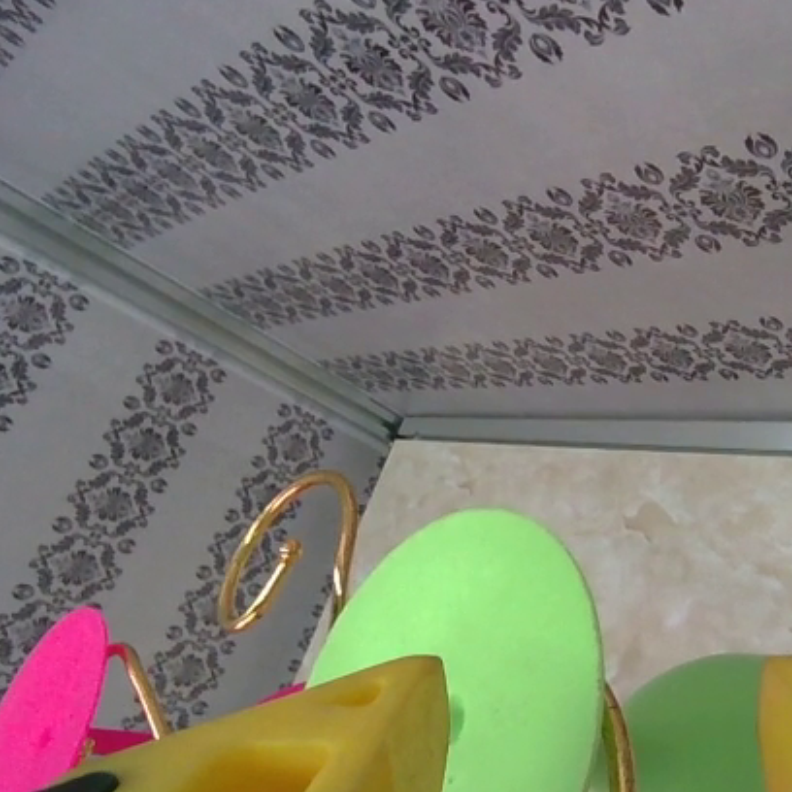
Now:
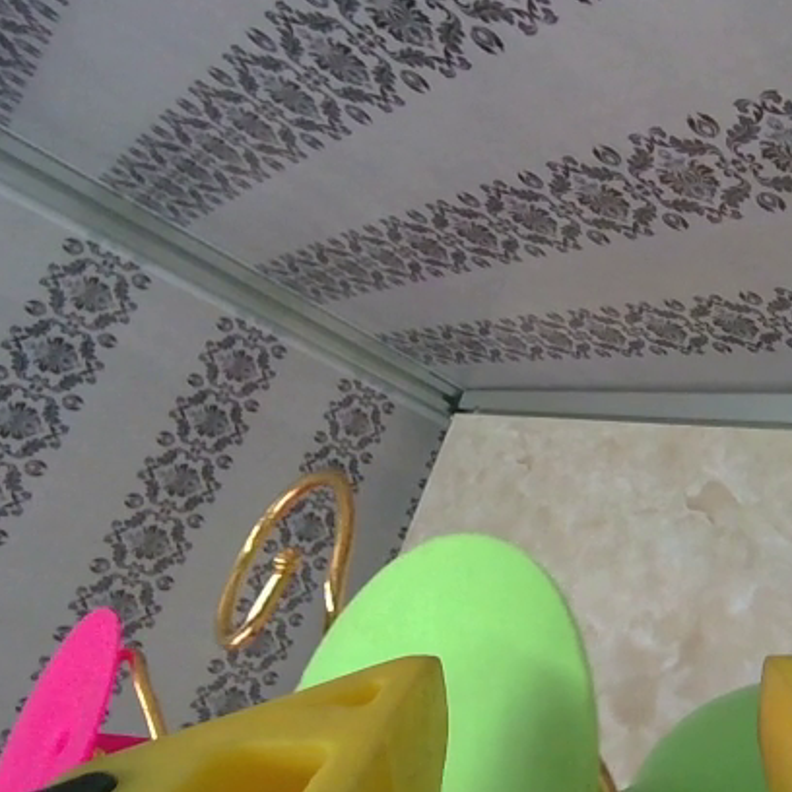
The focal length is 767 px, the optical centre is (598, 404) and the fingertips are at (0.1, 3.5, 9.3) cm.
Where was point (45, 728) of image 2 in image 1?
[27, 724]
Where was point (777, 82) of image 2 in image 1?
[716, 139]
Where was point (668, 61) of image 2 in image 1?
[620, 116]
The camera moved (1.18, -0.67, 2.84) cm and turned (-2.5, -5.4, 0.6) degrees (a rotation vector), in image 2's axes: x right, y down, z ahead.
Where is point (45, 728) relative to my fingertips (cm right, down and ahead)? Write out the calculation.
Same point in image 1: (27, 724)
Lens distortion: small
Corrected for the turn = (27, 724) rotated by (2.5, 5.4, -0.6) degrees = (143, 672)
Shift in x = 143 - 45 = 98 px
Pixels from centre = 143 - 598 = -455 px
Depth = (focal length × move right - pixels from centre × move ahead) / shift = (767 × 1.18 - (-455) × 2.84) / 98 = (905.06 - (-1292.2)) / 98 = 2197.26 / 98 = 22.4 cm
Right of the camera ≈ -16.4 cm
Down from the camera ≈ 9.6 cm
Offset = (right, down, depth) - fingertips = (-16.4, 9.6, 22.4) - (0.1, 3.5, 9.3) = (-16.5, 6.1, 13.1) cm
Between the fingers? no
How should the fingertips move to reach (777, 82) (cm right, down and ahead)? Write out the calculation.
Same point in image 1: (716, 139)
Lens distortion: small, but there's too little parallax to triangulate reliably
Depth ≈ 29.0 cm
Right of the camera = (x - centre x) × depth / focal length = (777 - 598) × 29.0 / 767 = 6.8 cm
Down from the camera = (y - centre y) × depth / focal length = (82 - 404) × 29.0 / 767 = -12.2 cm
Offset = (right, down, depth) - fingertips = (6.8, -12.2, 29.0) - (0.1, 3.5, 9.3) = (6.7, -15.7, 19.7) cm
Between the fingers? no
